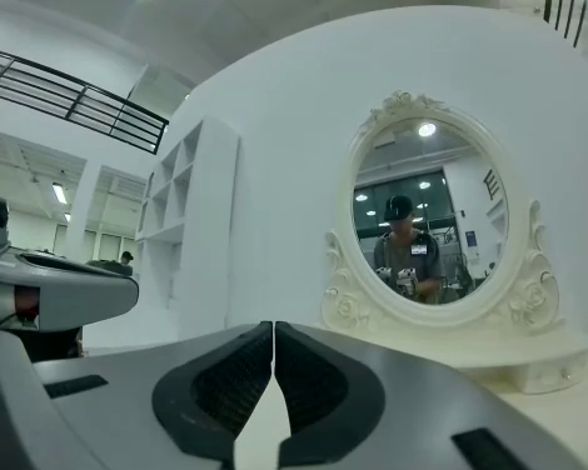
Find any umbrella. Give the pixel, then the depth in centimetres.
This photo doesn't show any umbrella.
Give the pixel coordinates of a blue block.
I don't see any blue block in this image.
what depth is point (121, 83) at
210.3 cm.
